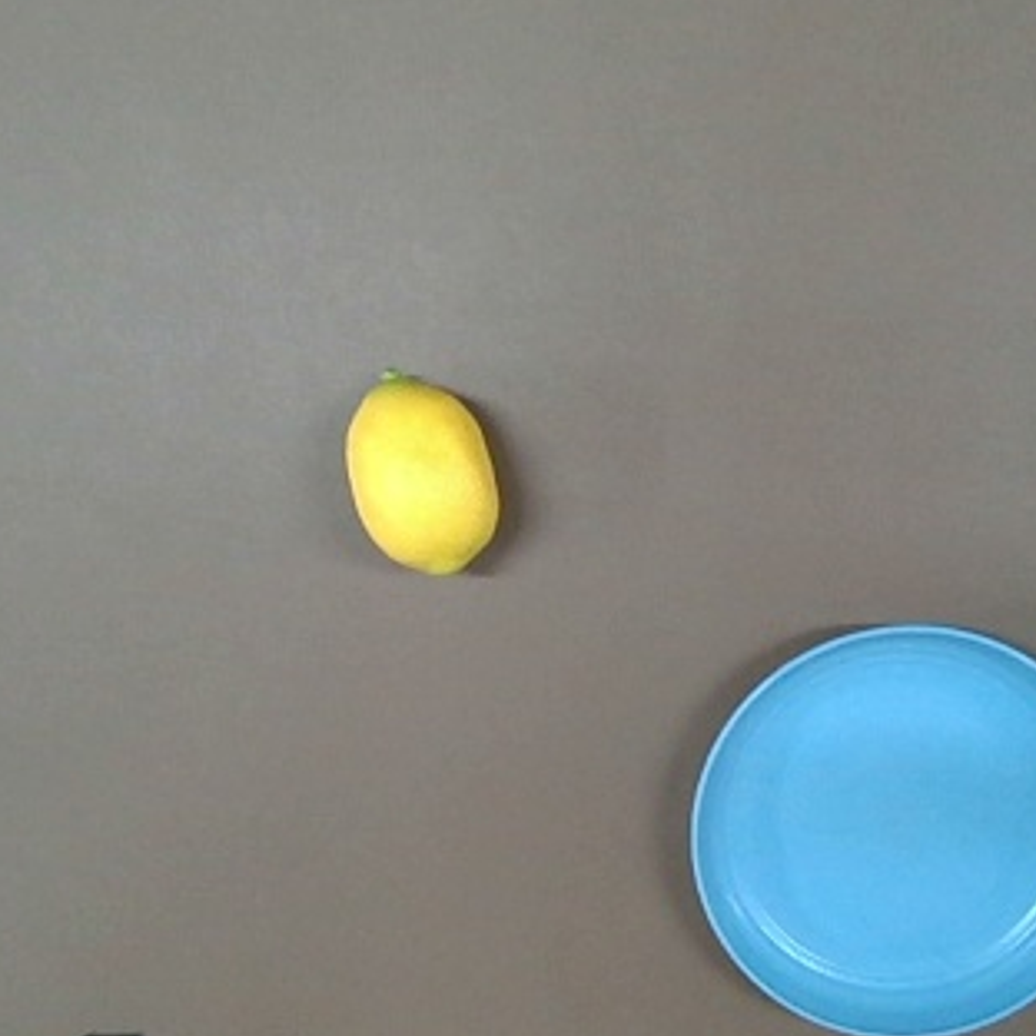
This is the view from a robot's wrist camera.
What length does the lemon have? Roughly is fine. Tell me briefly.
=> The object referred to as the lemon is roughly 9 cm long.
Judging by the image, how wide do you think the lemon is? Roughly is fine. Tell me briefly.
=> The physical width of the lemon comes out to 6 cm.
